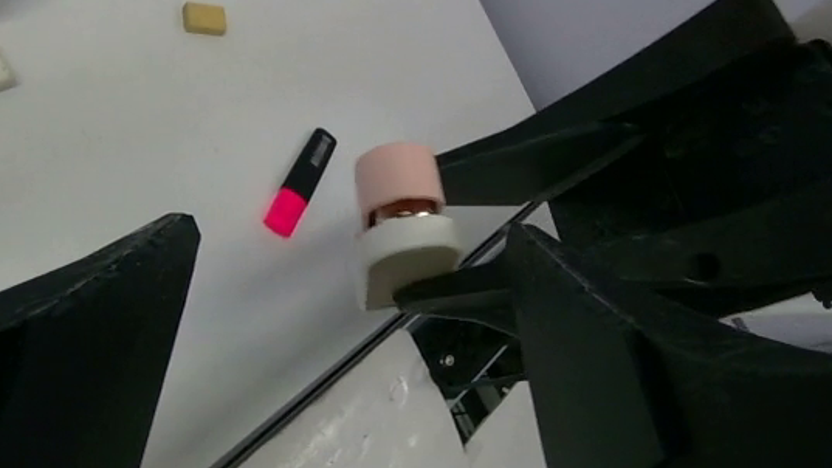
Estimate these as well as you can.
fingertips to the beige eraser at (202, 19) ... 40 cm
